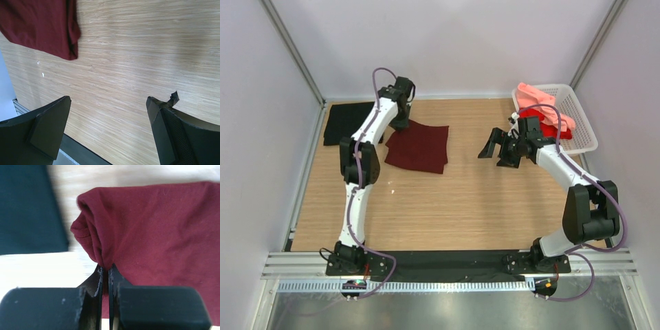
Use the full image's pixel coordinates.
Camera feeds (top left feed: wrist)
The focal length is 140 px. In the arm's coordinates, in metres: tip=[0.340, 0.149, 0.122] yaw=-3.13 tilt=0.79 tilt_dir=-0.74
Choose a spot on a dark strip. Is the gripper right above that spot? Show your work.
Dark strip: pixel (82, 153)
Where the gripper would land: (146, 74)
Error right in the image: about -0.201 m
Error up in the image: about -0.328 m
Image right, in the arm's axes = (cos(yaw), sin(yaw)) = (cos(-3.13), sin(-3.13)) = (-1.000, -0.012)
Image up, in the arm's axes = (-sin(yaw), cos(yaw)) = (0.012, -1.000)
Move = error right * image right + error up * image up = -0.201 * (-1.000, -0.012) + (-0.328) * (0.012, -1.000) = (0.197, 0.330) m
New position = tip + move = (0.340, 0.149) + (0.197, 0.330) = (0.537, 0.479) m
Length of the move = sqrt(0.197^2 + 0.330^2) = 0.384 m
Lined up (within 0.02 m)? 0.384 >= 0.02, so no
